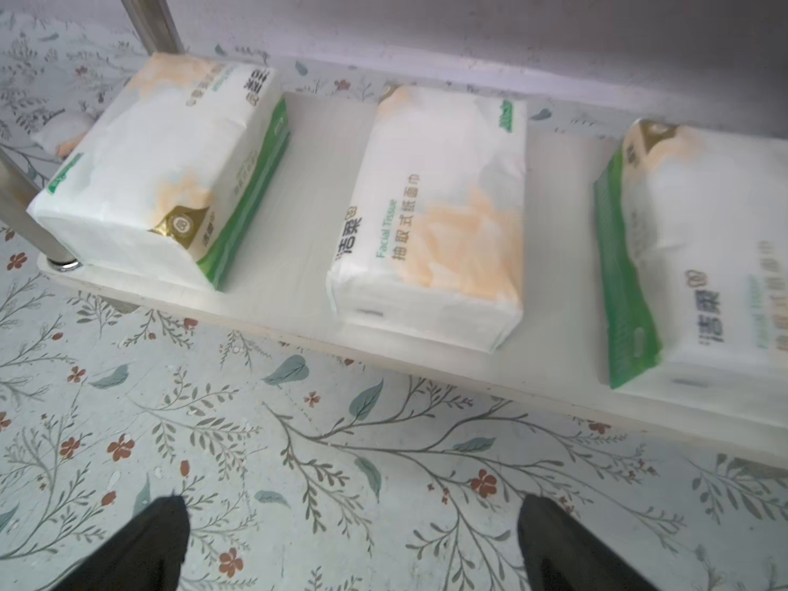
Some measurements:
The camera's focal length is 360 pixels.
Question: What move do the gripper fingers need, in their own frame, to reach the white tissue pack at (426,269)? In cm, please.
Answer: 3.1 centimetres right, 3.4 centimetres up, 8.9 centimetres forward

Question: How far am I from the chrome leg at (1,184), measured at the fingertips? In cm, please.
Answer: Approximately 23.2 centimetres

